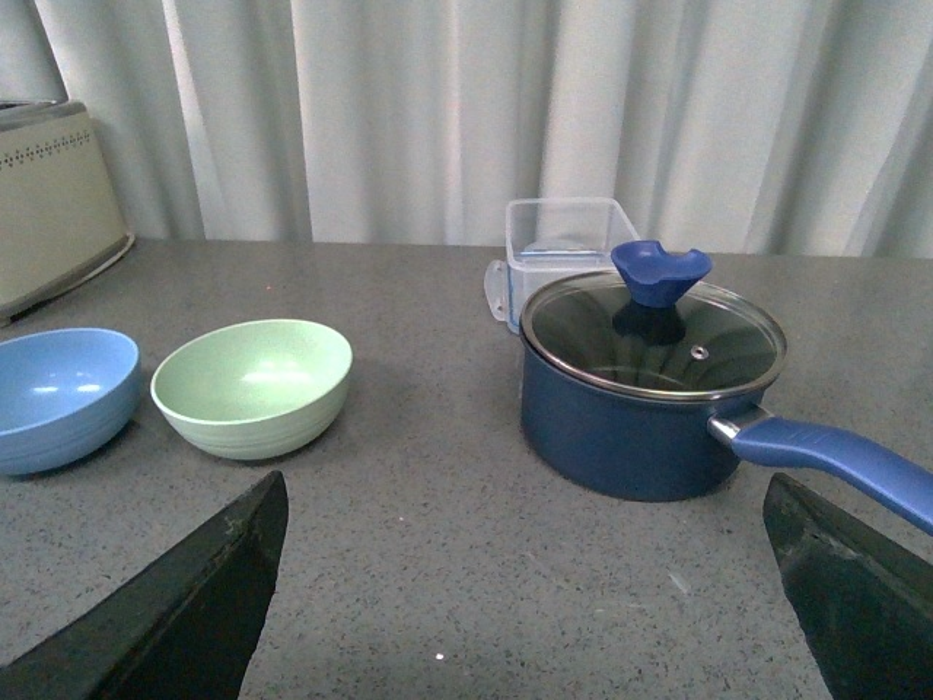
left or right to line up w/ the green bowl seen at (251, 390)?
Left

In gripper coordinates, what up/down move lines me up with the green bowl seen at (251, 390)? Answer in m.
Down by 0.182 m

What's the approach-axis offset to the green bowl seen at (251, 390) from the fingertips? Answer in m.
0.306 m

